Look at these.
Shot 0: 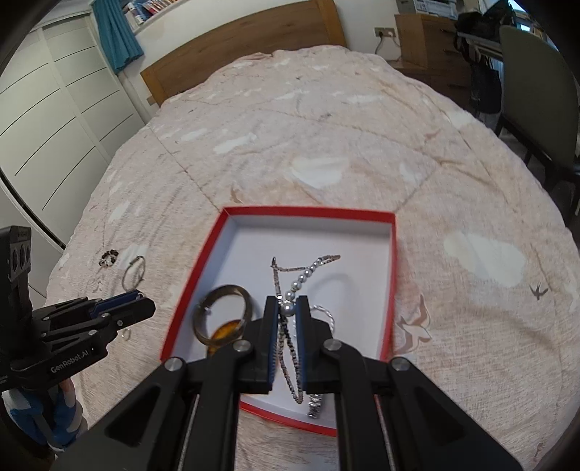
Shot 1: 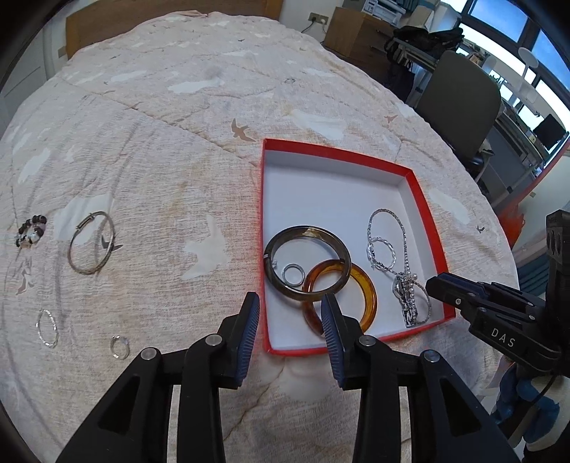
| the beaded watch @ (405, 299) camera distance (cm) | 21.0 |
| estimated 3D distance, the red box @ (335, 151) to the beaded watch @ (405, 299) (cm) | 18.5 |
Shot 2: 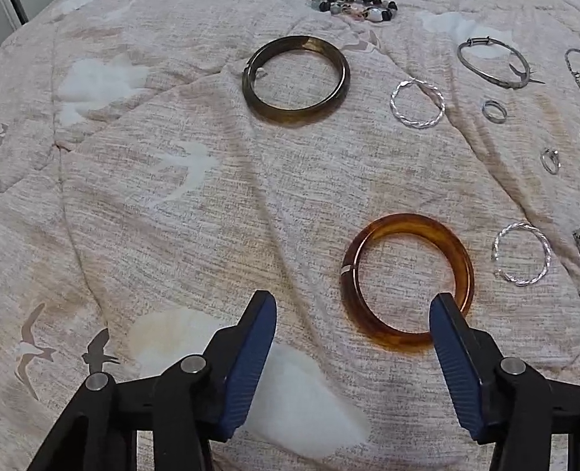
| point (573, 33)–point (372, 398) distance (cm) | 45.2 |
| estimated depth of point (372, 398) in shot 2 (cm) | 15.0 |
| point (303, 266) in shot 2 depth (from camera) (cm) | 18.1 |
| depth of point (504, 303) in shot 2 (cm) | 16.2 |
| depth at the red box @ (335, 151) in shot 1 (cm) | 23.6 |
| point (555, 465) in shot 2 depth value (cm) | 11.3 |
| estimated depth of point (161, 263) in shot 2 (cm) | 18.8 |
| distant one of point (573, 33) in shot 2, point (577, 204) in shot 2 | point (573, 33) in shot 2 |
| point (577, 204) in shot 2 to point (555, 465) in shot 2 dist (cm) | 17.2 |
